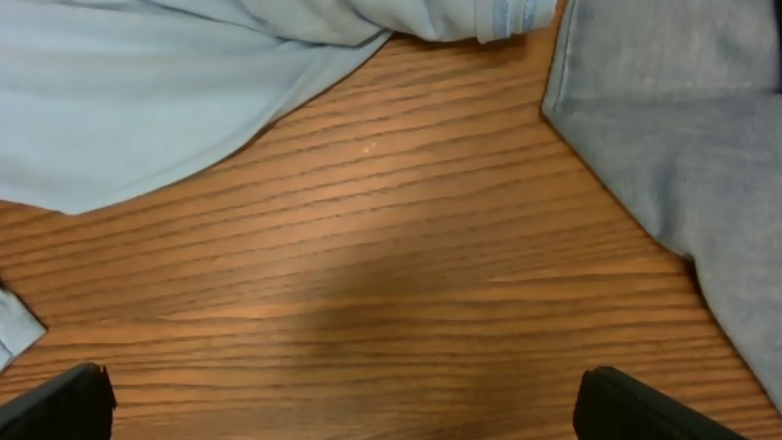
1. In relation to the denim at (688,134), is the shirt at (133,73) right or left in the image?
left
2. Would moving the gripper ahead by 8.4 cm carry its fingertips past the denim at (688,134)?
no
